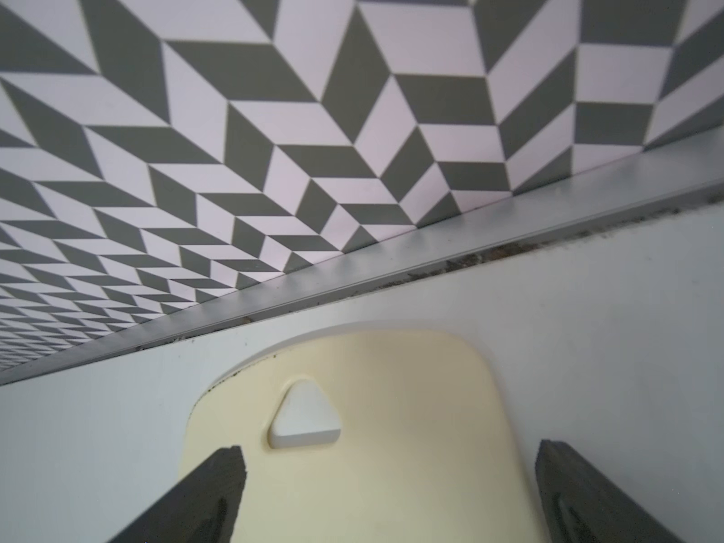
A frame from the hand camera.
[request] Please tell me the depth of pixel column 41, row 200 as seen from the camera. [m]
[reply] Estimated at 0.144m.
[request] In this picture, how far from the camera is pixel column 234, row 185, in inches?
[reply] Somewhere near 5.7in.
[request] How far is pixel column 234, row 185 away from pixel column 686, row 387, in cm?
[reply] Approximately 18.5cm.
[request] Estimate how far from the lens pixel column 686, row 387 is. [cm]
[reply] 10.0cm or so.
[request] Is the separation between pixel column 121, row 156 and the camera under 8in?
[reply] yes
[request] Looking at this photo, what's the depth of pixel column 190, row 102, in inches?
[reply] Roughly 4.1in from the viewpoint.
